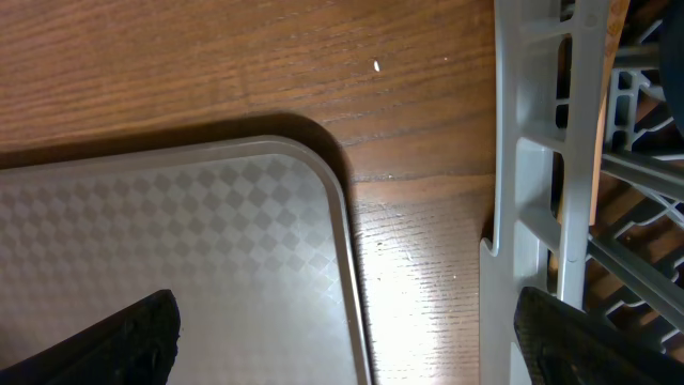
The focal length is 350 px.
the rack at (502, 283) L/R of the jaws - Right
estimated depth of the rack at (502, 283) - 194 mm
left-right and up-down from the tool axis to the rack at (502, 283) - Right: 92 mm; down: 57 mm
